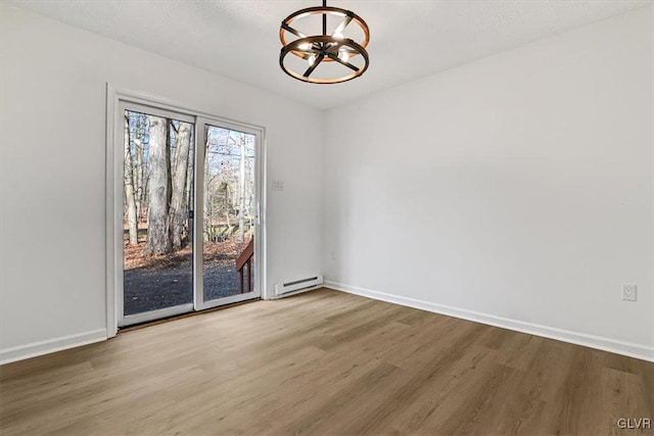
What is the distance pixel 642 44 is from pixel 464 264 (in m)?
2.20

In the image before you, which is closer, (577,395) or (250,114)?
(577,395)

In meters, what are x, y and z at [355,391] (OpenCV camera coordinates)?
(0.17, 1.07, 1.90)

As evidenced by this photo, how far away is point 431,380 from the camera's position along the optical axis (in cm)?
203

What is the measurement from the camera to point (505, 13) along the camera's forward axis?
237cm

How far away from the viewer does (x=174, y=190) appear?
3193 millimetres

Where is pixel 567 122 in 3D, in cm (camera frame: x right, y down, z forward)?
(202, -81, 261)

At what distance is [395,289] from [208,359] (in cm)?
226

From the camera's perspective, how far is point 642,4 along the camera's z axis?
228cm

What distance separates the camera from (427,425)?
1607 millimetres

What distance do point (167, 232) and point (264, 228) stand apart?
1.11 metres

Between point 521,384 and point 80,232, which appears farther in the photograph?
point 80,232

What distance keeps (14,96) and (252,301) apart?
111 inches

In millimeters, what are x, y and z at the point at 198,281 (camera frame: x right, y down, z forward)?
(-1383, 683, 3342)

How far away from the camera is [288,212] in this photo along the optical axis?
4.13m

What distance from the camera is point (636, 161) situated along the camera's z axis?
2.34 metres

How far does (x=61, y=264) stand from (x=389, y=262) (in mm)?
3195

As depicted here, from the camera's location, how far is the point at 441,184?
3.36 metres

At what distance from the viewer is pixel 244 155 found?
378 centimetres

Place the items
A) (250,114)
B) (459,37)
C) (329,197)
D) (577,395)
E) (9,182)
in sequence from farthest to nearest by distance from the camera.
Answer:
(329,197)
(250,114)
(459,37)
(9,182)
(577,395)

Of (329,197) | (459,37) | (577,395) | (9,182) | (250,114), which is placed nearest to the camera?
(577,395)

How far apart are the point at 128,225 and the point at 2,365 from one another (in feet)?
4.23

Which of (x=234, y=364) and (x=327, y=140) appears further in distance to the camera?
(x=327, y=140)
